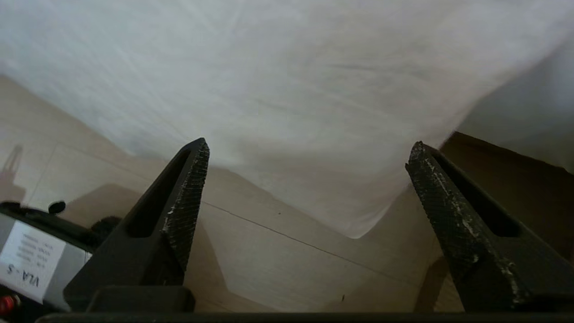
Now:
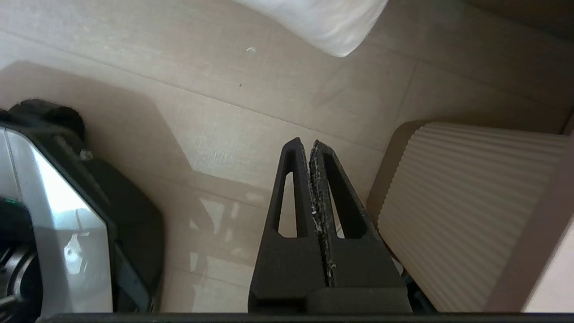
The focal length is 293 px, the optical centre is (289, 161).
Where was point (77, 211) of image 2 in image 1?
out of view
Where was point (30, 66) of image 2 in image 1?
[114, 188]
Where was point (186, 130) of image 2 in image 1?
[227, 250]
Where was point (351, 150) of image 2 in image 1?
[385, 284]
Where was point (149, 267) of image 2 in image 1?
out of view
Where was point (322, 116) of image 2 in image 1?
[355, 247]
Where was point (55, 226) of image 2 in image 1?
out of view
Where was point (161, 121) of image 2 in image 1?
[207, 241]
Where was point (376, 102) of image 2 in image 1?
[409, 237]
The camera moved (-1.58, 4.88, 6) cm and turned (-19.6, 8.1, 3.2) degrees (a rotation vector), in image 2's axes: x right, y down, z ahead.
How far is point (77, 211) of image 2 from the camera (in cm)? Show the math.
In image 1: out of view, so can't triangulate
Depth by eye ≈ 38.2 cm
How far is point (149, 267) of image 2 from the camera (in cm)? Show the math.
In image 1: out of view, so can't triangulate
Depth by eye ≈ 49.3 cm
